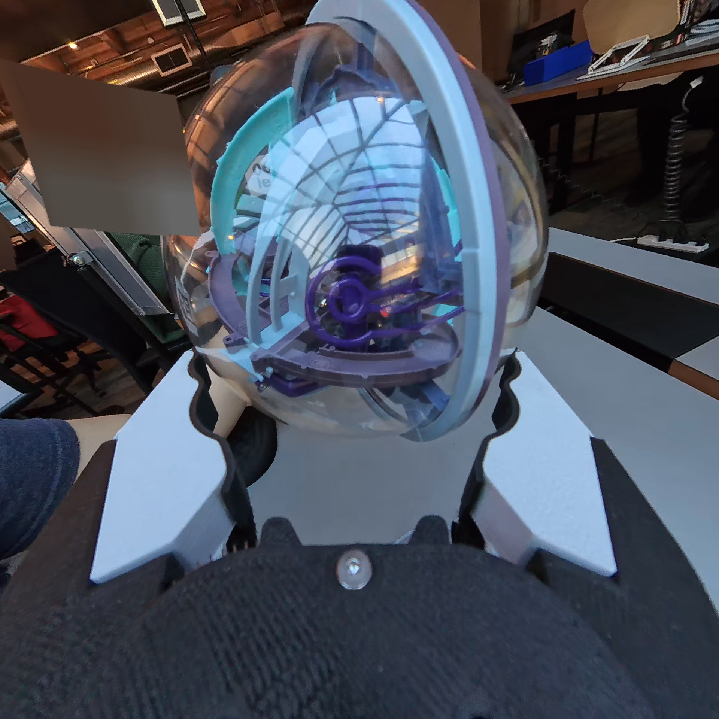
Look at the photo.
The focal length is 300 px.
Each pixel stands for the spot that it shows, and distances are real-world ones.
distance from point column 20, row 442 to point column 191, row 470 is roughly 34 centimetres
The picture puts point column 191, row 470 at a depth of 7 centimetres.
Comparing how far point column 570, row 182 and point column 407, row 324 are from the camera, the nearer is point column 407, row 324.
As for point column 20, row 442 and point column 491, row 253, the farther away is point column 20, row 442.
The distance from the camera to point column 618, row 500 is 6 centimetres.
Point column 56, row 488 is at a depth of 28 centimetres.
